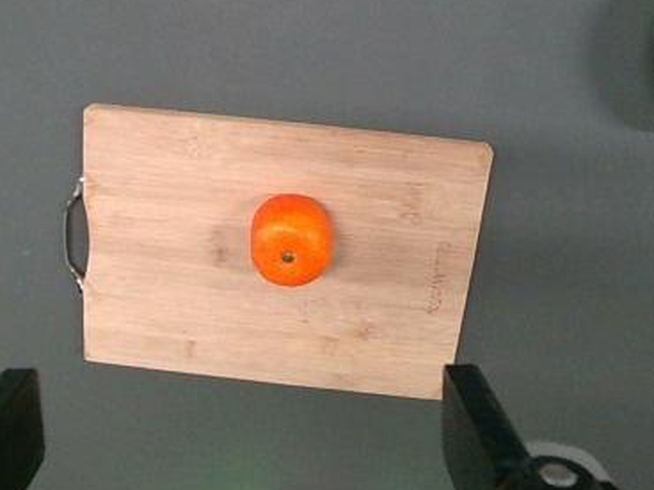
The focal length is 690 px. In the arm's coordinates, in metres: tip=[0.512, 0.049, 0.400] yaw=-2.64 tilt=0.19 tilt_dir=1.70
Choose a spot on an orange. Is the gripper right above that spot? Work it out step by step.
Orange: at (292, 231)
Spot straight below the gripper: (309, 98)
Offset right in the picture ≈ -0.011 m
Offset up in the picture ≈ -0.090 m
Picture right, in the arm's axes = (cos(yaw), sin(yaw)) = (cos(-2.64), sin(-2.64)) = (-0.877, -0.481)
Picture up, in the arm's axes = (-sin(yaw), cos(yaw)) = (0.481, -0.877)
Move = offset right · picture right + offset up · picture up = -0.011 · (-0.877, -0.481) + (-0.090) · (0.481, -0.877) = (-0.034, 0.084) m
Goal = tip + move = (0.512, 0.049) + (-0.034, 0.084) = (0.478, 0.133) m
Length of the move = √((-0.034)² + 0.084²) = 0.091 m
Lined up (within 0.02 m)? 0.091 ≥ 0.02, so no
